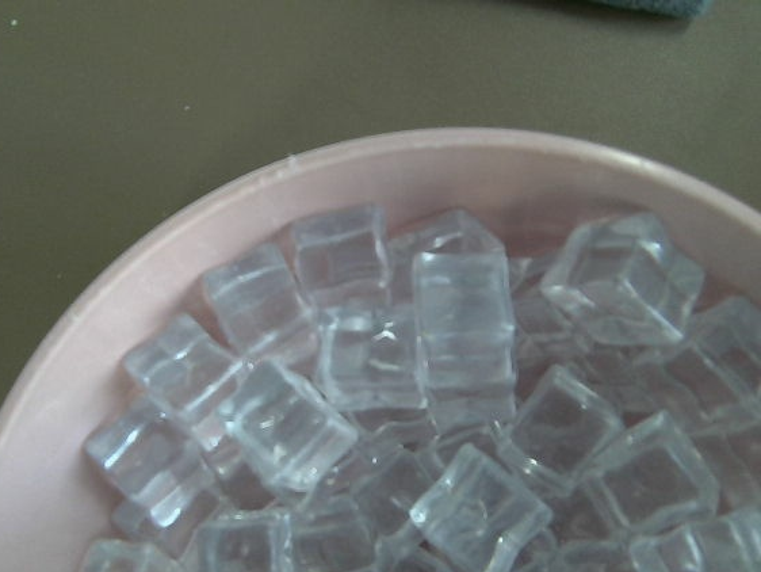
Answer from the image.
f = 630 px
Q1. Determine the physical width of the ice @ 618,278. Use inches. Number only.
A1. 1.2

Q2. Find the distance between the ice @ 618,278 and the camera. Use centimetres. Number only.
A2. 13.1

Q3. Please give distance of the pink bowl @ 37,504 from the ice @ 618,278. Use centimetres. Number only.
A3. 13.5

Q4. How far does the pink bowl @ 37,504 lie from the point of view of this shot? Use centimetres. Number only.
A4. 13.9

